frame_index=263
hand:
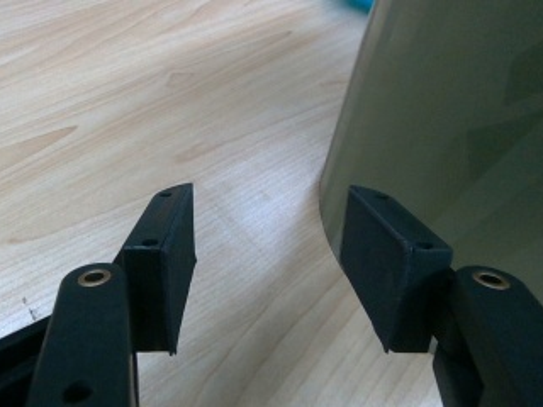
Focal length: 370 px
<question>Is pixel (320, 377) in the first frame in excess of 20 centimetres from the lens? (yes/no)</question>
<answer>no</answer>
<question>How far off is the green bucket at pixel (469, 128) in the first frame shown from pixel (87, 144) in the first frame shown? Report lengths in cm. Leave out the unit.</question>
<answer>18.1</answer>
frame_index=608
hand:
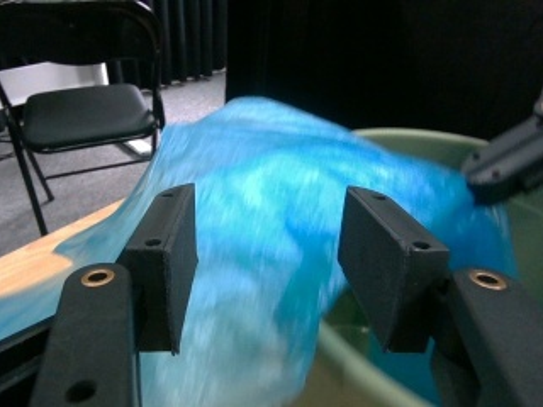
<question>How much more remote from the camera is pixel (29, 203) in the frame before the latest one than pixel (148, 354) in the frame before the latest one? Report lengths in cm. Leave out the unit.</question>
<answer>2.6</answer>
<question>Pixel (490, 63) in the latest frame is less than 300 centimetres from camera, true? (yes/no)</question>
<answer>yes</answer>
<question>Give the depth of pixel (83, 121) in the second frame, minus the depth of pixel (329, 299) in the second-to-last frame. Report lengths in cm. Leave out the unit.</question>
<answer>86.1</answer>
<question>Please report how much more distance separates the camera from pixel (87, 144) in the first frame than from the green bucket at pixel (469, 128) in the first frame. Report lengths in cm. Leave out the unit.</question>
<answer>8.3</answer>
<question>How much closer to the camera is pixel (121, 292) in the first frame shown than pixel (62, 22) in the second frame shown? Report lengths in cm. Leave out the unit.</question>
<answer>75.2</answer>
